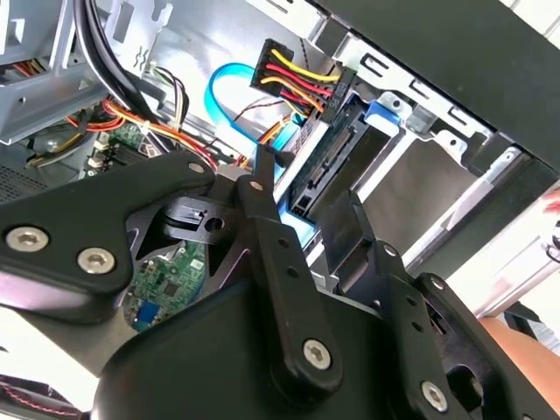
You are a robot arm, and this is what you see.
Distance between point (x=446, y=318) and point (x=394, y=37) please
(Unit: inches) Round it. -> 4
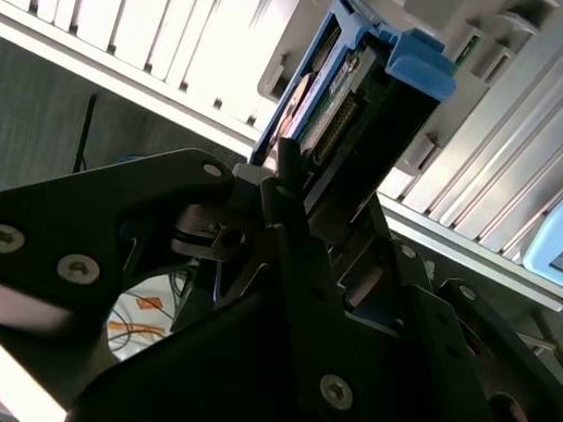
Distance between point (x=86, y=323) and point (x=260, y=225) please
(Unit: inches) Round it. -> 2
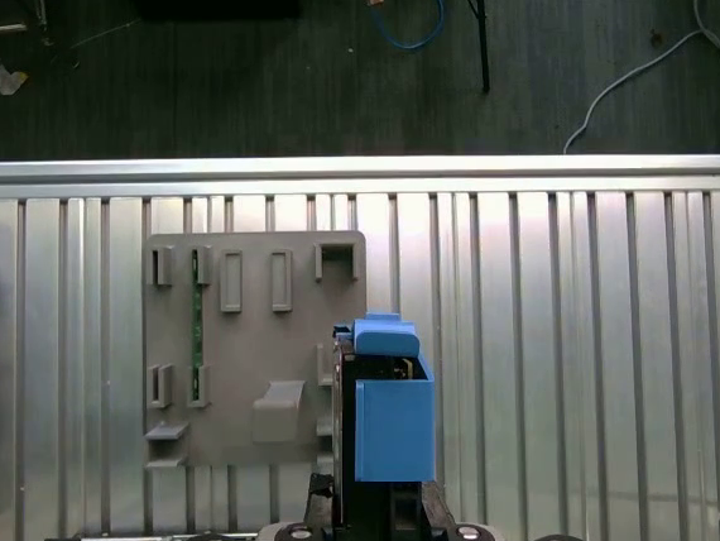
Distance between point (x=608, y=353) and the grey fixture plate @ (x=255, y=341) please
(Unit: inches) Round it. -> 14
